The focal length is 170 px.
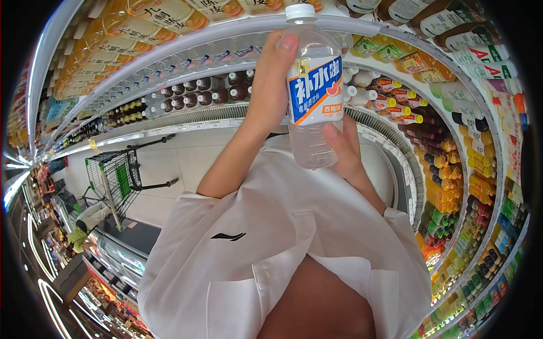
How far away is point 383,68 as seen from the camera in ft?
1.385

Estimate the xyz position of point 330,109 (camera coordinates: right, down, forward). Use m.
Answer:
(0.064, -0.062, 0.165)

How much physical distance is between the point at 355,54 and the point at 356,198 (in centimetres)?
46.7

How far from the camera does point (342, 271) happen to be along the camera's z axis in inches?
5.83

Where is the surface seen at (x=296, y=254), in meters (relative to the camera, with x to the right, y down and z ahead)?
(0.027, 0.086, 0.158)

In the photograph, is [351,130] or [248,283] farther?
[351,130]

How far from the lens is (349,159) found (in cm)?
18.9

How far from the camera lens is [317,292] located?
0.143m

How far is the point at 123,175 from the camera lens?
102.2cm

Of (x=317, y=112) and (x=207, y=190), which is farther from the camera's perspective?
(x=207, y=190)

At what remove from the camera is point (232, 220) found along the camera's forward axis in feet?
0.724

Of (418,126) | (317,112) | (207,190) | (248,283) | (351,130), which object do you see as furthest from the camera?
(418,126)

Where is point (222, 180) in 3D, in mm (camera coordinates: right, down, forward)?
(-77, 18, 276)

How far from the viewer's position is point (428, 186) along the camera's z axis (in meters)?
0.855

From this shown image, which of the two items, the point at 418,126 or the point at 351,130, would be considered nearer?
the point at 351,130

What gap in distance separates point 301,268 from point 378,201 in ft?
0.787

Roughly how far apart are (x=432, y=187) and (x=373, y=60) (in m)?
0.978

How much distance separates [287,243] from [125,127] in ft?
4.764

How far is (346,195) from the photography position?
256mm

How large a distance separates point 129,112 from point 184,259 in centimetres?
118.8

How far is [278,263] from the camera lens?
0.147m

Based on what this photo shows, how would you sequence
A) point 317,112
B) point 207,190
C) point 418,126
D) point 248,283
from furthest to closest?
point 418,126
point 207,190
point 317,112
point 248,283

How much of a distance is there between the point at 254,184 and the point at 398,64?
595 mm
